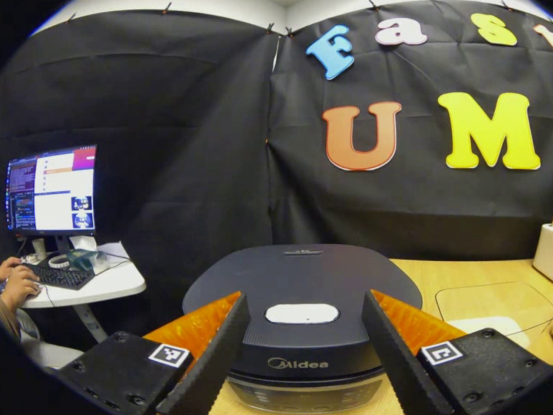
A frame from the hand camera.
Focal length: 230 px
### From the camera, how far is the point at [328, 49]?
The camera is 29 inches from the point at [328, 49].

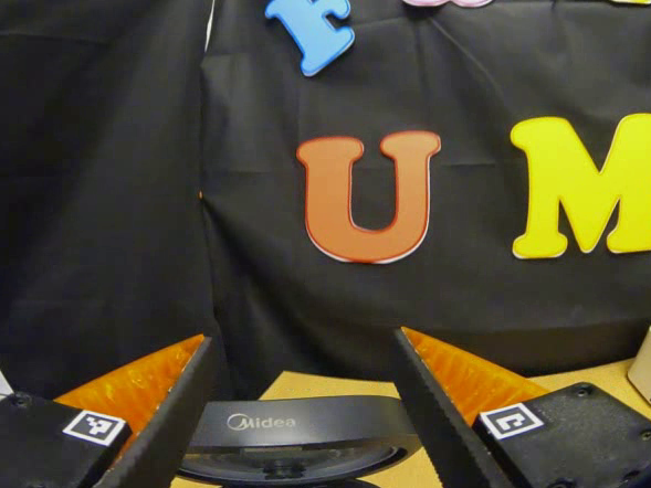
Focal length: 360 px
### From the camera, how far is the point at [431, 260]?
The camera is 25 inches from the point at [431, 260].

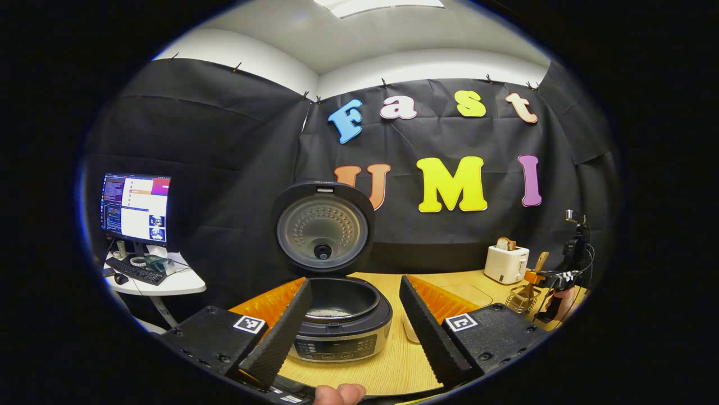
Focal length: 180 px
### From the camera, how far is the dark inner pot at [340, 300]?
The camera is 13 inches from the dark inner pot at [340, 300].

